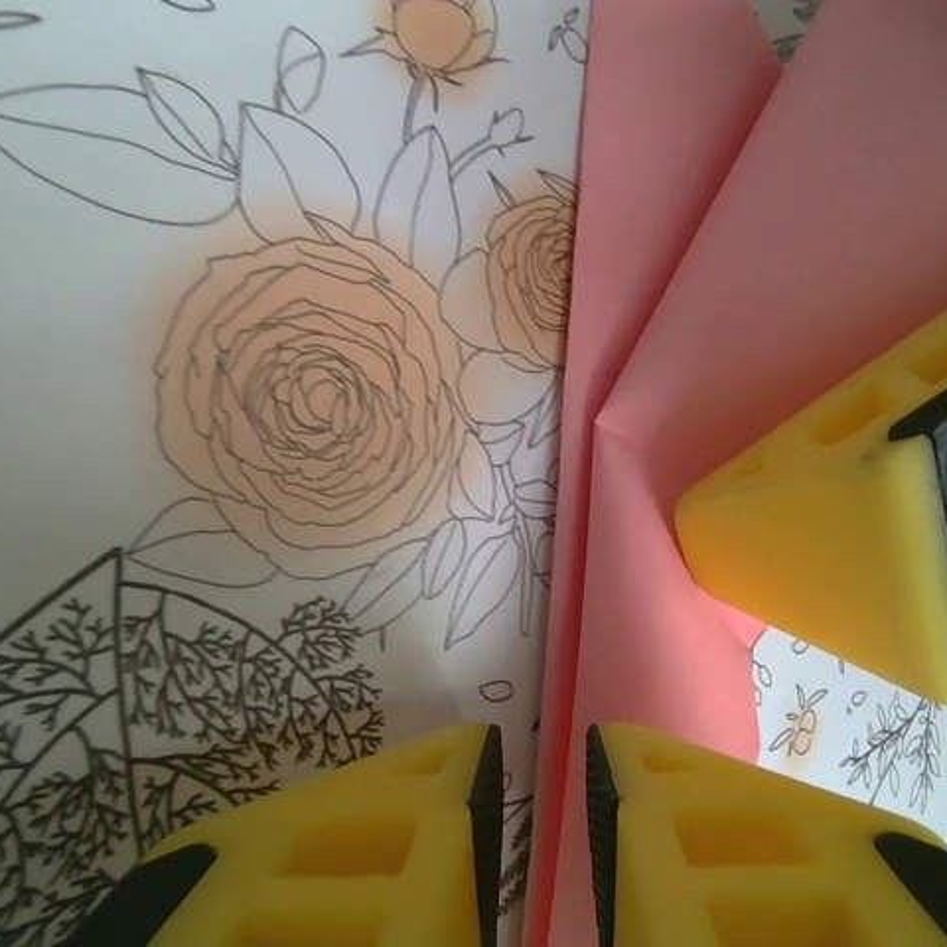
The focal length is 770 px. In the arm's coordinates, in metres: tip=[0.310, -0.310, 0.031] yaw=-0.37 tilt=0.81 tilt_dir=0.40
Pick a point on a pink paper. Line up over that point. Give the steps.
Pink paper: at (904, 166)
Where the gripper would land: (480, 731)
Gap right in the picture ≈ 0.050 m
Gap up in the picture ≈ 0.079 m
Picture right, in the arm's axes = (cos(yaw), sin(yaw)) = (cos(-0.37), sin(-0.37)) = (0.932, -0.362)
Picture up, in the arm's axes = (-sin(yaw), cos(yaw)) = (0.362, 0.932)
Move = gap right × picture right + gap up × picture up = 0.050 × (0.932, -0.362) + 0.079 × (0.362, 0.932) = (0.075, 0.056) m
New position = tip + move = (0.310, -0.310) + (0.075, 0.056) = (0.385, -0.254) m
Distance to move = √(0.075² + 0.056²) = 0.094 m
Lined up already (within 0.02 m)? 0.094 ≥ 0.02, so no
